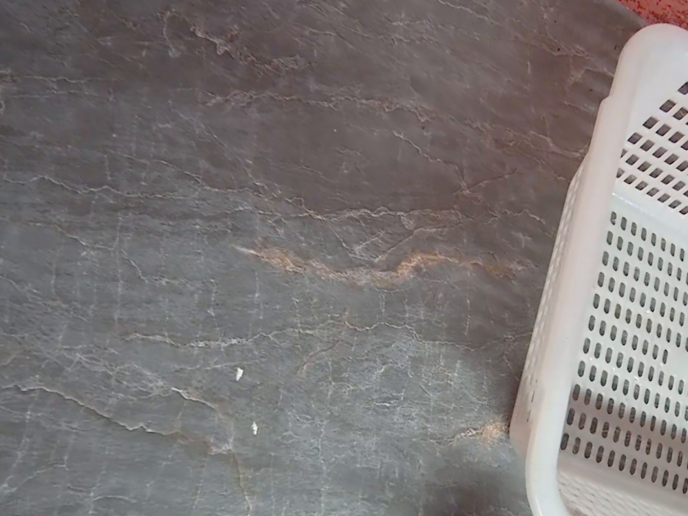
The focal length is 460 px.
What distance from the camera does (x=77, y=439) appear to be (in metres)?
0.255

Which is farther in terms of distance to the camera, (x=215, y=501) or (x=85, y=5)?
(x=85, y=5)

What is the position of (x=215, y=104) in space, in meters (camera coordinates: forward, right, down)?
(0.307, -0.070, -0.082)

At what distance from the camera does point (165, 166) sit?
0.964 feet

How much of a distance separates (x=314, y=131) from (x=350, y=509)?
21.4cm

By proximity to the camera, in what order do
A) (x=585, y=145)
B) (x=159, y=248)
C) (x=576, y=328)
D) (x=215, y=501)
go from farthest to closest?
(x=585, y=145) > (x=159, y=248) > (x=215, y=501) > (x=576, y=328)

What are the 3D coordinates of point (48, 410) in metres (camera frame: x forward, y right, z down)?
(0.257, -0.139, 0.072)

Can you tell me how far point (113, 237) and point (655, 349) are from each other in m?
0.353

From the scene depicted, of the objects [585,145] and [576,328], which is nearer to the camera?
[576,328]

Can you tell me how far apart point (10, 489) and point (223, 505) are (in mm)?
93

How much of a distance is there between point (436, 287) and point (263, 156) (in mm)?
128

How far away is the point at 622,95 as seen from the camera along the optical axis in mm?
220

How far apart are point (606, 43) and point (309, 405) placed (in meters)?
0.349

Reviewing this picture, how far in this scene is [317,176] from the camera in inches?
11.94

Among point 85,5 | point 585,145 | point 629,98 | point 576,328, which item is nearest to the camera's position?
point 576,328

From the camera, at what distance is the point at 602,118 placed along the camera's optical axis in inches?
8.53

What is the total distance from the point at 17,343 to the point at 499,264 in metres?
0.266

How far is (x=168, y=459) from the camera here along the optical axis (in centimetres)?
25.6

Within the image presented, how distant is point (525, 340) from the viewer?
0.292 metres

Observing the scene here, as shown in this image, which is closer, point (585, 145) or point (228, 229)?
point (228, 229)

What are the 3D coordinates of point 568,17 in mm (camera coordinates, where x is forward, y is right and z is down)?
(361, 180, -179)

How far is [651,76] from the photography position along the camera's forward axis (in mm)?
245

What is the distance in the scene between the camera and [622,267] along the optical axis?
30.8 cm
